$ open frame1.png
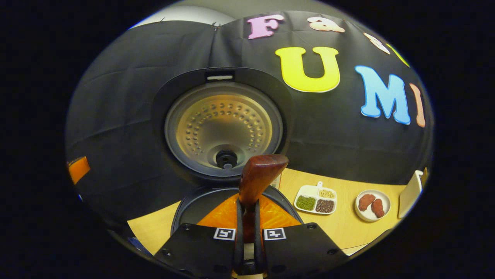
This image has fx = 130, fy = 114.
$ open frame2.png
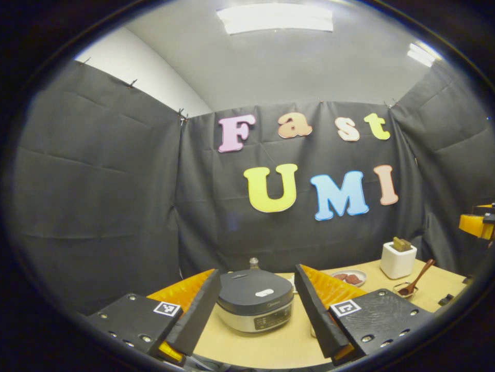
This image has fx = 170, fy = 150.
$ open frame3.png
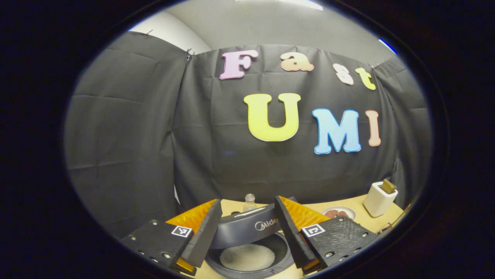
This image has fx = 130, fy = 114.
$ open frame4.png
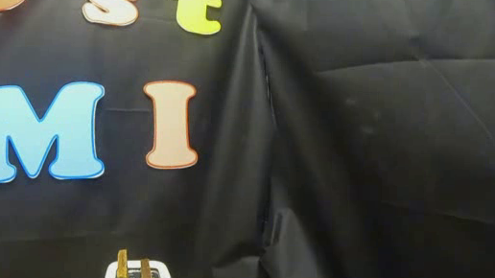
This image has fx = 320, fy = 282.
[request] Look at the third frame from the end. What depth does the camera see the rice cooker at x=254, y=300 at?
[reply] I'd say 0.312 metres.
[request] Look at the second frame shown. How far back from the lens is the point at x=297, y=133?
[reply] The depth is 1.094 metres.
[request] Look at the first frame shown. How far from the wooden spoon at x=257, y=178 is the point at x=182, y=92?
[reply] Best guess: 0.130 metres.
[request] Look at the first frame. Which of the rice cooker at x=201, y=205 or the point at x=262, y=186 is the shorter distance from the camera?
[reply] It's the point at x=262, y=186.
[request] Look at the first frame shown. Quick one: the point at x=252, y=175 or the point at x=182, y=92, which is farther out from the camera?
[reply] The point at x=182, y=92 is the more distant one.
